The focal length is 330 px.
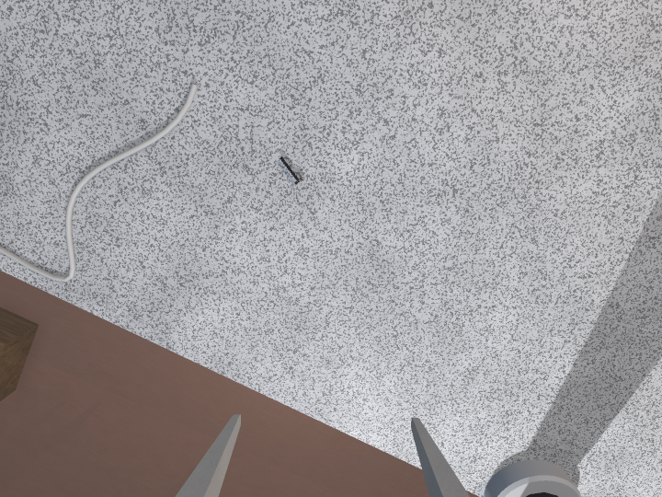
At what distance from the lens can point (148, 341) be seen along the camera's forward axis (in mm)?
1224

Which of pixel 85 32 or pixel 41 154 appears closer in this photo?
pixel 85 32

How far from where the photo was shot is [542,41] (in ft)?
0.753

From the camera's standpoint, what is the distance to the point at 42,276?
0.282 meters

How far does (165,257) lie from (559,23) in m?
0.344

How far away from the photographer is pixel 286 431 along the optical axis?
133.2cm

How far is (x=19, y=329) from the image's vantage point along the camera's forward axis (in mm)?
1150

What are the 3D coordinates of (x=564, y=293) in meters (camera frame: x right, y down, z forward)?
(0.202, 0.039, 0.282)

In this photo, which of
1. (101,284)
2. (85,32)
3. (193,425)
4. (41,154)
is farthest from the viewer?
(193,425)

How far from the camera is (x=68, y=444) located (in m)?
1.363

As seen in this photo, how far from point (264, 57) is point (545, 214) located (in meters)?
0.249

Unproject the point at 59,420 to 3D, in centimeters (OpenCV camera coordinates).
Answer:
(-110.7, 69.9, 132.9)

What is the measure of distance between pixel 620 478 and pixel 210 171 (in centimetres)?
50.1

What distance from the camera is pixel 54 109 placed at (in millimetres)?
245

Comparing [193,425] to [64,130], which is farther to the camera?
[193,425]

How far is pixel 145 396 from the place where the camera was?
1.292 metres

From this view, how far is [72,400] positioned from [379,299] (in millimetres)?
1583
